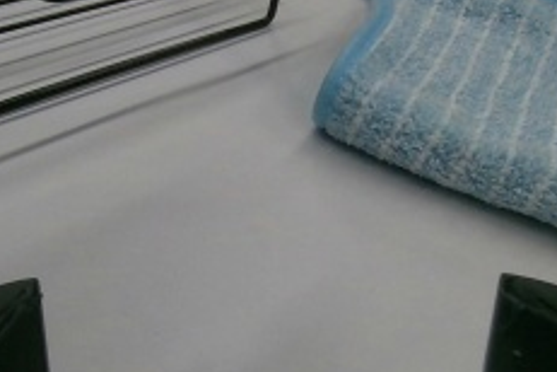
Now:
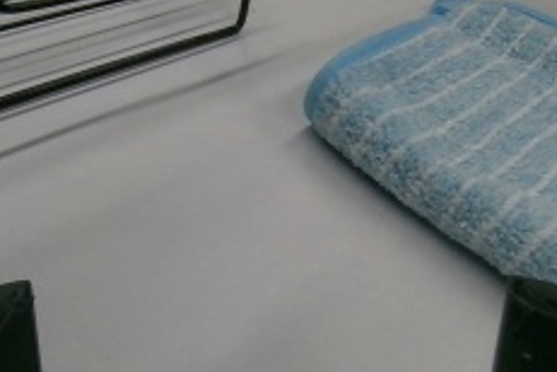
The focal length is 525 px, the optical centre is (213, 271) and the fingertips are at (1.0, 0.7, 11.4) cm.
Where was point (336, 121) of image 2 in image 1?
[360, 121]
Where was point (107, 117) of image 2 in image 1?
[142, 107]
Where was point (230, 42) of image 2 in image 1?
[260, 34]
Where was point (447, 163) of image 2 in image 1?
[476, 136]
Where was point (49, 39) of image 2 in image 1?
[88, 32]
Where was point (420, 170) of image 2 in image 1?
[462, 149]
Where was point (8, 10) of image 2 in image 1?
[56, 0]
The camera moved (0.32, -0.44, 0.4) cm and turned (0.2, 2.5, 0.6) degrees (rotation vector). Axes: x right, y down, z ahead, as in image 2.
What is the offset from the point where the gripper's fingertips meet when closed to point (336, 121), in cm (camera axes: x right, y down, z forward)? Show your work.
Match in image 1: (360, 121)
Lens distortion: small
With the camera's turn undone = (360, 121) rotated by (-0.2, -2.5, -0.6) degrees = (334, 123)
Parallax in x = 334 - 336 = -2 px, too small to triangulate
Depth by eye ~ 20.2 cm
Right of the camera = (x - centre x) * depth / focal length = (336 - 213) * 20.2 / 525 = 4.7 cm
Down from the camera = (y - centre y) * depth / focal length = (121 - 271) * 20.2 / 525 = -5.8 cm
From the fingertips = (right, down, depth) - fingertips = (4.7, -5.8, 20.2) - (1.0, 0.7, 11.4) = (3.7, -6.5, 8.8) cm
If I closed now, would that point be between the fingertips? no
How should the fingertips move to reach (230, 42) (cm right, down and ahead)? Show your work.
Match in image 1: (260, 34)
Lens distortion: small
With the camera's turn undone = (260, 34) rotated by (-0.2, -2.5, -0.6) degrees = (234, 37)
Parallax in y = 37 - 42 = -5 px, too small to triangulate
Depth by eye ~ 26.0 cm
Right of the camera = (x - centre x) * depth / focal length = (230 - 213) * 26.0 / 525 = 0.8 cm
Down from the camera = (y - centre y) * depth / focal length = (42 - 271) * 26.0 / 525 = -11.3 cm
From the fingertips = (right, down, depth) - fingertips = (0.8, -11.3, 26.0) - (1.0, 0.7, 11.4) = (-0.2, -12.0, 14.6) cm
If I closed now, would that point be between the fingertips? no
